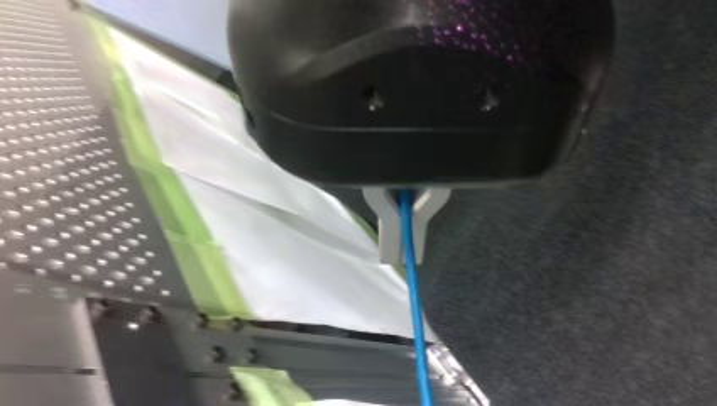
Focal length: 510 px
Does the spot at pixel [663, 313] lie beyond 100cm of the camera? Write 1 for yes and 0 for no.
0

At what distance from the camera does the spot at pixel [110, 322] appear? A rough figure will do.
The spot at pixel [110, 322] sits about 29cm away.

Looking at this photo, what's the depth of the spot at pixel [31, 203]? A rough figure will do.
Approximately 33cm.

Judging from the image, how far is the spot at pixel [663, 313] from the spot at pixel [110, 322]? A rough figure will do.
Somewhere around 49cm.

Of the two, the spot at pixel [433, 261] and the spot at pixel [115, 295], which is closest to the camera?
Closer: the spot at pixel [115, 295]

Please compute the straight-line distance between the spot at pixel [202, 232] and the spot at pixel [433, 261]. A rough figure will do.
Around 36cm.

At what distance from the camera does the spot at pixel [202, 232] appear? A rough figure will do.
Roughly 46cm.

